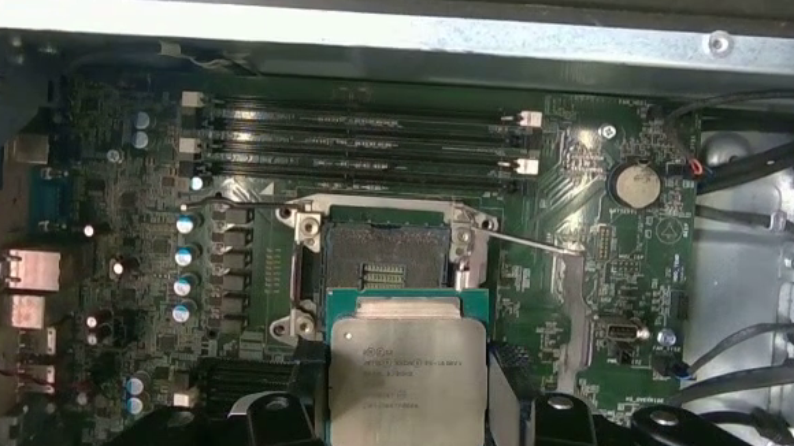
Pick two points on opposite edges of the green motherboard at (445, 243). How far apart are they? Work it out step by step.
Actual size ≈ 28.6 cm
Endpoints: (89, 262), (691, 230)
Size in the image = sqrt((691 - 89)^2 + (262 - 230)^2) = 603 px
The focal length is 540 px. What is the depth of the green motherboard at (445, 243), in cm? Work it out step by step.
Distance = focal length * actual size / size in the image = 540 * 28.6 / 603 = 25.6 cm
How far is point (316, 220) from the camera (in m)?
0.250
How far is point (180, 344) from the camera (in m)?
0.259
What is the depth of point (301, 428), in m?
0.099
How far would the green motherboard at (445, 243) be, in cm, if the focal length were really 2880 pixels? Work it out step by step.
Distance = focal length * actual size / size in the image = 2880 * 28.6 / 603 = 136.6 cm
